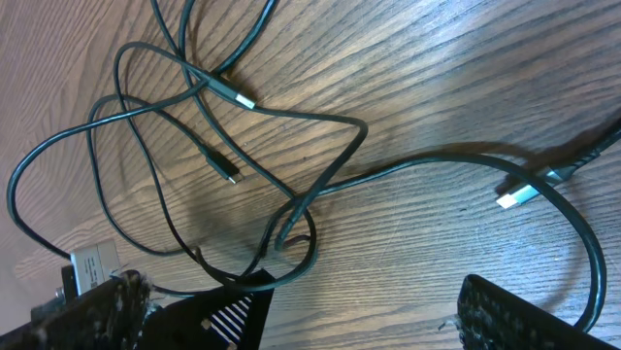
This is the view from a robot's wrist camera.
depth at pixel (365, 136): 17.7 cm
depth at pixel (37, 161): 41.1 cm
depth at pixel (27, 304): 74.3 cm
depth at pixel (350, 225): 20.6 cm
depth at pixel (286, 47): 17.9 cm
depth at pixel (269, 148): 21.4 cm
